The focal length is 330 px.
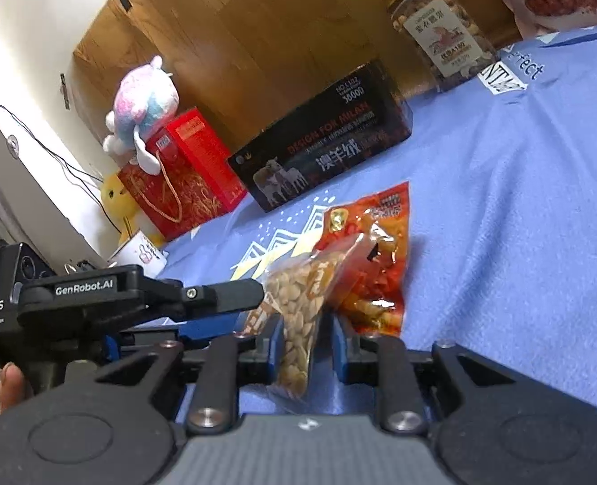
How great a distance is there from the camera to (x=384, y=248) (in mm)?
147

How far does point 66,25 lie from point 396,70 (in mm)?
775

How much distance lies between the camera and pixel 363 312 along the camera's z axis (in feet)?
0.44

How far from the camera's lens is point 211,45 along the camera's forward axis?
0.51m

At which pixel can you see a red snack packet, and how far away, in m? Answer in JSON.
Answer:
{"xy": [372, 268], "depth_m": 0.143}

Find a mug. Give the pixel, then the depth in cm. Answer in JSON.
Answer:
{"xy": [144, 250], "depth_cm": 55.6}

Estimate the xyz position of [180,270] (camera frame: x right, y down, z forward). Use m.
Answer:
(-0.169, 0.039, 0.457)

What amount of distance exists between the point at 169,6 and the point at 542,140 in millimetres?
627

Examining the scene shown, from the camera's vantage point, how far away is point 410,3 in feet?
1.03

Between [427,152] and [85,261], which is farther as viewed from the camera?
[85,261]

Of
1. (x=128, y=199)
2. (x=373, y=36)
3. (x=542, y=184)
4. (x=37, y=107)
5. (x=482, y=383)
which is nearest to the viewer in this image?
(x=482, y=383)

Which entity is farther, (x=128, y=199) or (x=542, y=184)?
(x=128, y=199)

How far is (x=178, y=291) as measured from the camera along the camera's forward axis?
0.16m

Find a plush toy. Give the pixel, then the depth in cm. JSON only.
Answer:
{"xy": [144, 98], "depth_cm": 49.3}

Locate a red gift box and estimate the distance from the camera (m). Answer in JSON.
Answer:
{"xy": [185, 170], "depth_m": 0.552}

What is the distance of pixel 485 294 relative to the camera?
120mm

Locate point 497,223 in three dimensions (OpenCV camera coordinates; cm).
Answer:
(9.3, -0.9, 13.7)

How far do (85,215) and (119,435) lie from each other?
0.96m

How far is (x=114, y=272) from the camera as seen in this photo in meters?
0.14

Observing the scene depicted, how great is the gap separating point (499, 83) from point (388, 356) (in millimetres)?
319

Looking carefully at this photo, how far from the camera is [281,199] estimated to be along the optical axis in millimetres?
397
